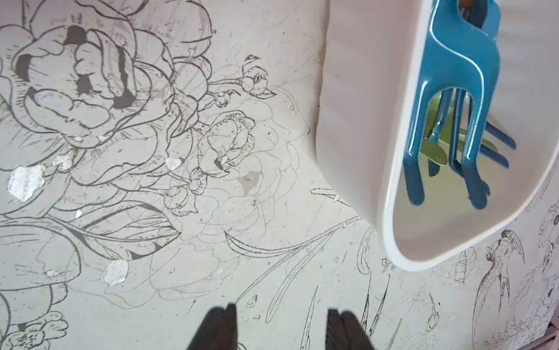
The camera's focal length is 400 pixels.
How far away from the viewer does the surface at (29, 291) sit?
0.173 m.
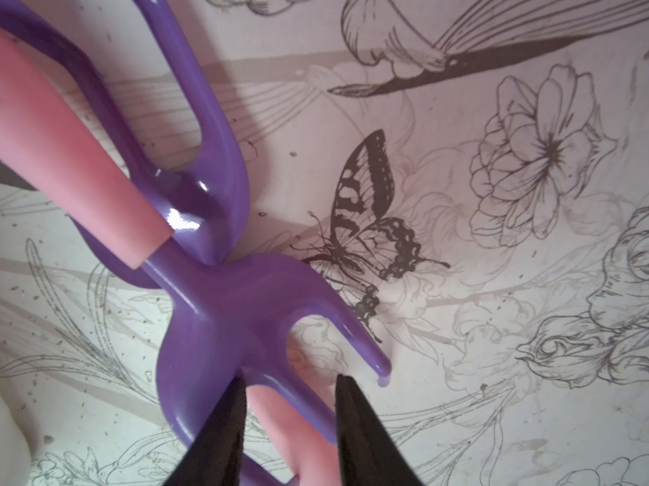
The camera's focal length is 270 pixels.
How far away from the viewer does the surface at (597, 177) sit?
0.125 m.
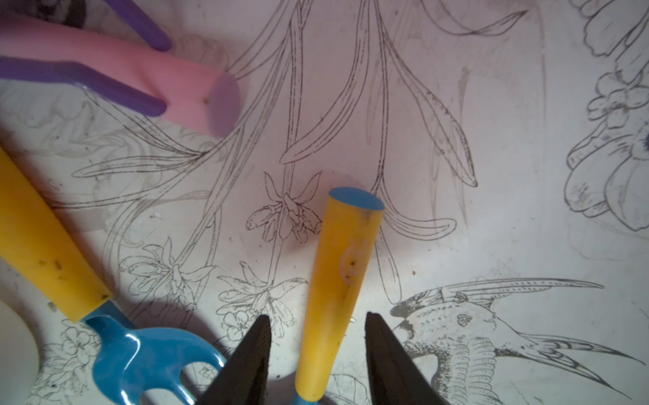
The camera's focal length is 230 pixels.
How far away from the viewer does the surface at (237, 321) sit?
0.131 m.
